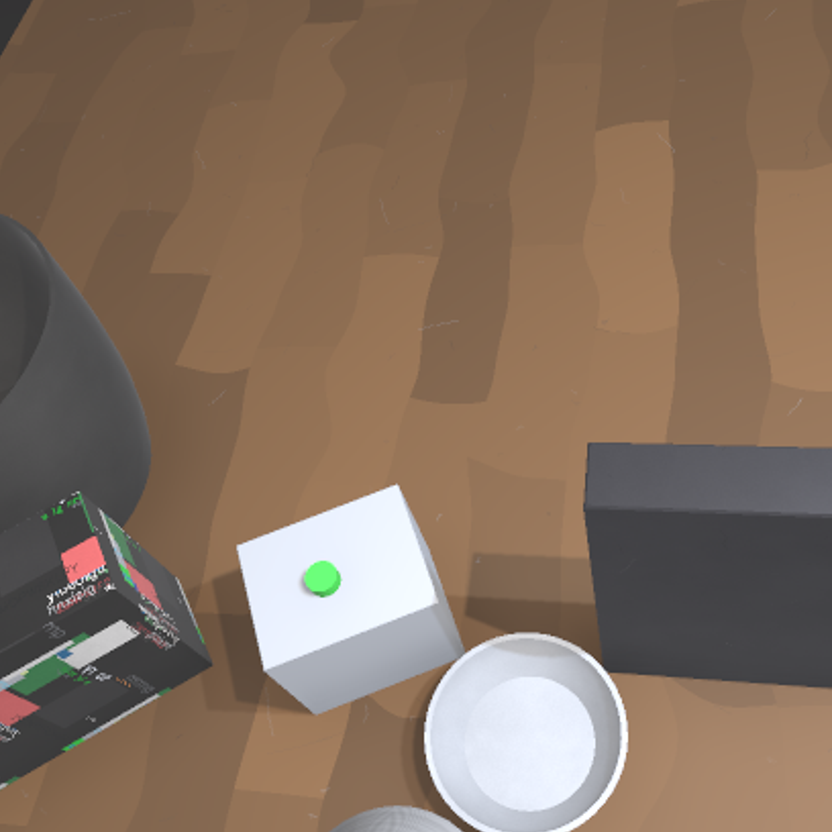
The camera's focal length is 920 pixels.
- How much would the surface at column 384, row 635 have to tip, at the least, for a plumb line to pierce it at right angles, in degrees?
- about 89°
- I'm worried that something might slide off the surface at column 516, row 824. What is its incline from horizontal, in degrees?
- about 57°
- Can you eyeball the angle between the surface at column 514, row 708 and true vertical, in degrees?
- about 90°
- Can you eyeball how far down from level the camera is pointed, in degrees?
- about 55°
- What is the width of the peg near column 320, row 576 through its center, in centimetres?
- about 1.4 cm
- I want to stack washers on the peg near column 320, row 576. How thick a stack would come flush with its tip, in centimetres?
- about 0.6 cm
